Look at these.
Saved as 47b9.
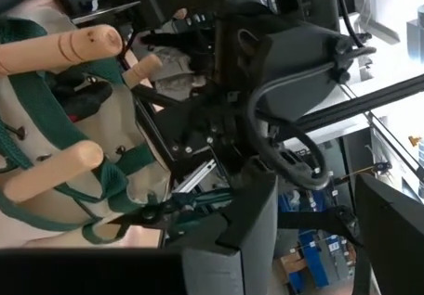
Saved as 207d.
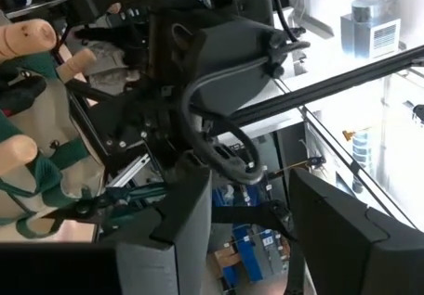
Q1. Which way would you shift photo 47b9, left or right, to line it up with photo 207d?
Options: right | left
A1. left

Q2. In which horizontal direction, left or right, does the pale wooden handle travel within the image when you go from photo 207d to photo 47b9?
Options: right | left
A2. right

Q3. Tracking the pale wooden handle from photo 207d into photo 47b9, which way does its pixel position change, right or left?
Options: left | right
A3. right

